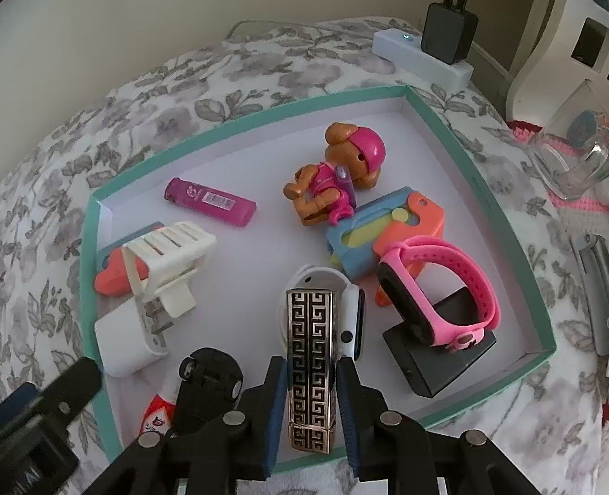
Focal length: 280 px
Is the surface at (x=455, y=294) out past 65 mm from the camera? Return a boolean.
true
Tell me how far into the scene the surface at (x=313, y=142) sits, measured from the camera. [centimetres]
The depth is 21.9 cm.
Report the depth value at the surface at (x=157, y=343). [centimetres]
Looks like 15.4 cm.
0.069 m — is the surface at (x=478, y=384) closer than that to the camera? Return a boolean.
false
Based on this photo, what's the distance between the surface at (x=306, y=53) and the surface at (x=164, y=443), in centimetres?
About 38.0 cm.
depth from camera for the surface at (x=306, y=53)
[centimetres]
Looks like 29.1 cm.
